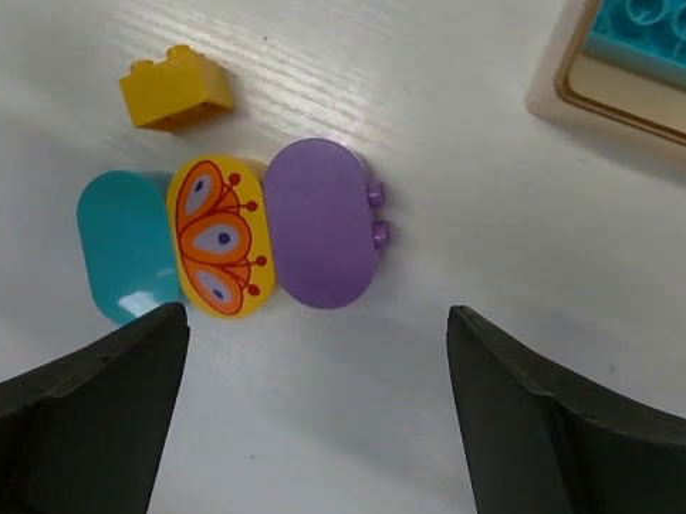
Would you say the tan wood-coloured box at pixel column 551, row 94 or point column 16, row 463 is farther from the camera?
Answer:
Probably the tan wood-coloured box at pixel column 551, row 94.
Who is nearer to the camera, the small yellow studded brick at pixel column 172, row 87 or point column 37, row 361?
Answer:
The small yellow studded brick at pixel column 172, row 87 sits closer.
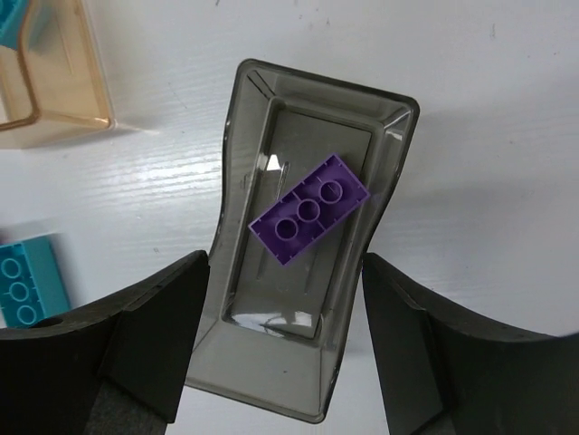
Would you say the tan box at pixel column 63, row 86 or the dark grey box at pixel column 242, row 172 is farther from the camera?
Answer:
Probably the tan box.
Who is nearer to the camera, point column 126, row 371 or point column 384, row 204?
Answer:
Point column 126, row 371 sits closer.
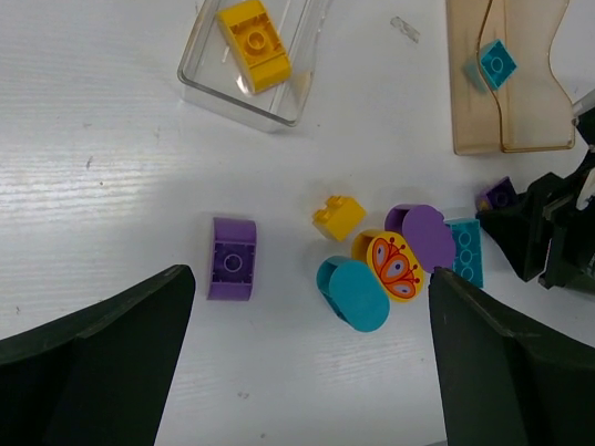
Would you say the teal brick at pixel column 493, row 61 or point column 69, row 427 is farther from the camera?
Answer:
Probably the teal brick at pixel column 493, row 61.
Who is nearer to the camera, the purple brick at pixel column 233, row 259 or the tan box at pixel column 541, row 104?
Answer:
The purple brick sits closer.
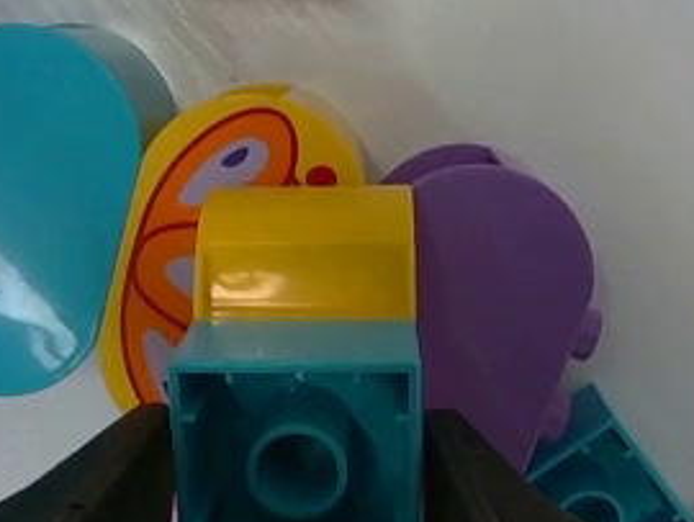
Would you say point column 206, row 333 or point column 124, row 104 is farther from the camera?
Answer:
Probably point column 124, row 104.
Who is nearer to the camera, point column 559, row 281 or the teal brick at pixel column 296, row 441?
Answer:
The teal brick at pixel column 296, row 441 sits closer.
